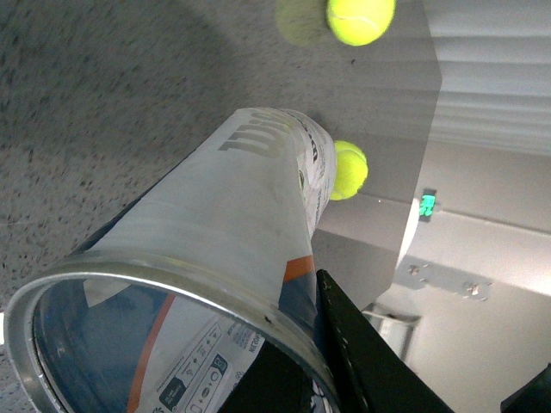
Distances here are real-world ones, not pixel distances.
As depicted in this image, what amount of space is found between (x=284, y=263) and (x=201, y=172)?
3.6 cm

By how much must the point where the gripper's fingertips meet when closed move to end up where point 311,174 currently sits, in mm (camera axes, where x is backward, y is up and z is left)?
(-62, 39, -8)

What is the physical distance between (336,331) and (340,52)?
0.412 m

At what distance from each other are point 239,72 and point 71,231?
0.168 metres

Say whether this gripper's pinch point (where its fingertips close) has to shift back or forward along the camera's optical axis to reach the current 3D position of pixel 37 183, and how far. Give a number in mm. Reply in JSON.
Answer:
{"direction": "forward", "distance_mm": 60}

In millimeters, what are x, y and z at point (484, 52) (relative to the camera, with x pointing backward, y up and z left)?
(-782, 365, -481)

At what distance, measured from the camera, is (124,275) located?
61 millimetres

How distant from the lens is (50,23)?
0.151 metres

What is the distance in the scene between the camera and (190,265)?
2.53 inches

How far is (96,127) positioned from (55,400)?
137 millimetres

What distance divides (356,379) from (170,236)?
4.5 cm

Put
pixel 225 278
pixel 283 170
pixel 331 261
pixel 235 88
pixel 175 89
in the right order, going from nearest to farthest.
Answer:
pixel 225 278, pixel 283 170, pixel 175 89, pixel 235 88, pixel 331 261

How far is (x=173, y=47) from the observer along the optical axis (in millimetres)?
210

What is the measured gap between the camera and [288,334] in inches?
2.59

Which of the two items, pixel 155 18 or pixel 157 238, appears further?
pixel 155 18

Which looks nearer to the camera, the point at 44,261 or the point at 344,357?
the point at 344,357

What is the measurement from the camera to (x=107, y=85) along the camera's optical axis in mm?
179

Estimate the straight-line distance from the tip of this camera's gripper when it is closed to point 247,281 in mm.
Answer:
38

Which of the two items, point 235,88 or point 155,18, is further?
point 235,88

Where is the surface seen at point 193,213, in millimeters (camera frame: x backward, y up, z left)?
(-76, 0, 18)

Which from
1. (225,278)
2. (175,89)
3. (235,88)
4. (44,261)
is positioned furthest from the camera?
(235,88)

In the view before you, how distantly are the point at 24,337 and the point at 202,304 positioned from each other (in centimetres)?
4.8

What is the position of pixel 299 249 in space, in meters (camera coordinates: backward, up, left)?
(-0.086, -0.009, -0.006)

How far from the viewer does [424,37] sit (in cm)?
75.7

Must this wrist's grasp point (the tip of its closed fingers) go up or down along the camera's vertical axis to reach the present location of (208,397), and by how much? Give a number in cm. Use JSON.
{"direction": "down", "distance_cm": 4.1}

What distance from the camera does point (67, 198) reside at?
0.175 metres

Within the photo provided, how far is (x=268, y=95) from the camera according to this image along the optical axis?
12.15 inches
